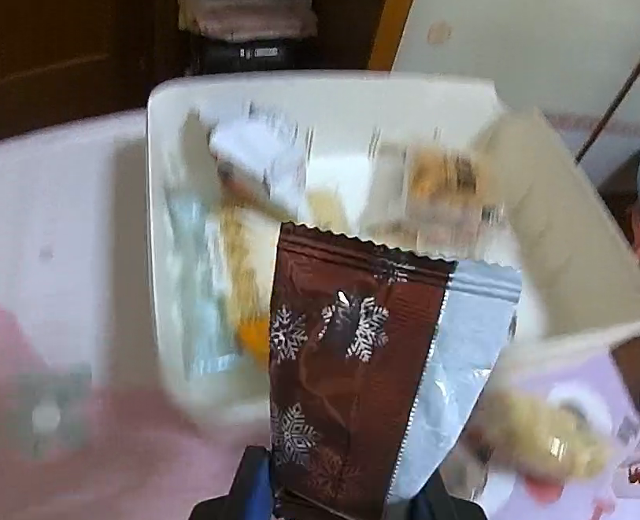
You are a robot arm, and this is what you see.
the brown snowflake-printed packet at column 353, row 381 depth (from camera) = 10.1 cm
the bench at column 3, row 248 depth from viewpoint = 33.2 cm
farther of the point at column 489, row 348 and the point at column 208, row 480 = the point at column 208, row 480
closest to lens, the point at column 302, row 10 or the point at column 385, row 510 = the point at column 385, row 510
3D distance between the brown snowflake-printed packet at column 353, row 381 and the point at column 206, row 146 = 30.4 cm
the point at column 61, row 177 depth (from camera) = 38.1 cm
